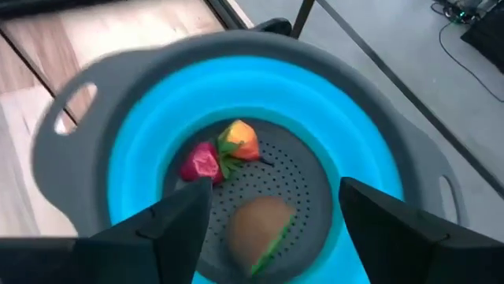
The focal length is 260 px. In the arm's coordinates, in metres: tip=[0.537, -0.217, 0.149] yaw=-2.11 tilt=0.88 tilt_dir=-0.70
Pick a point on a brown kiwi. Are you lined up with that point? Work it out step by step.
Brown kiwi: at (258, 225)
Going straight down, the gripper lands at: (249, 222)
Gap right in the picture ≈ 0.005 m
Gap up in the picture ≈ -0.001 m
Picture right, in the arm's axes = (cos(yaw), sin(yaw)) = (cos(-2.11), sin(-2.11)) = (-0.513, -0.858)
Picture up, in the arm's axes = (-sin(yaw), cos(yaw)) = (0.858, -0.513)
Move = gap right · picture right + gap up · picture up = 0.005 · (-0.513, -0.858) + (-0.001) · (0.858, -0.513) = (-0.003, -0.004) m
Target = tip + move = (0.537, -0.217) + (-0.003, -0.004) = (0.534, -0.221) m
Length of the move = √((-0.003)² + (-0.004)²) = 0.005 m
Lined up (within 0.02 m)? 0.005 < 0.02, so yes
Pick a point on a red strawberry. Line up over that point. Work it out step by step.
Red strawberry: at (199, 164)
Going straight down, the gripper lands at: (249, 222)
Gap right in the picture ≈ -0.036 m
Gap up in the picture ≈ 0.043 m
Picture right, in the arm's axes = (cos(yaw), sin(yaw)) = (cos(-2.11), sin(-2.11)) = (-0.513, -0.858)
Picture up, in the arm's axes = (-sin(yaw), cos(yaw)) = (0.858, -0.513)
Move = gap right · picture right + gap up · picture up = -0.036 · (-0.513, -0.858) + 0.043 · (0.858, -0.513) = (0.055, 0.009) m
Target = tip + move = (0.537, -0.217) + (0.055, 0.009) = (0.592, -0.208) m
Length of the move = √(0.055² + 0.009²) = 0.056 m
Lined up before the move (within 0.02 m)? 0.056 ≥ 0.02, so no
